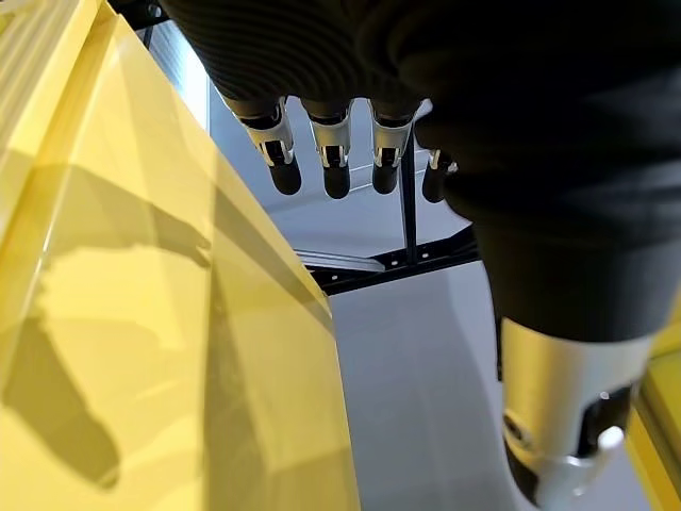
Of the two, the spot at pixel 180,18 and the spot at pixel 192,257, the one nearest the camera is the spot at pixel 180,18.
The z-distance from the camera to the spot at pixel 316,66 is 7.9 cm.
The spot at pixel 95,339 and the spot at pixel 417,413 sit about 58.5 cm from each other.
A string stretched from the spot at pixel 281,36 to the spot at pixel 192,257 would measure 16.2 cm.
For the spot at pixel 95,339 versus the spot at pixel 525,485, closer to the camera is the spot at pixel 525,485.
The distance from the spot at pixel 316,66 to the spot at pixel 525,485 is 11.1 cm.
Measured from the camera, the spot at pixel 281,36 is 7.1 cm away.
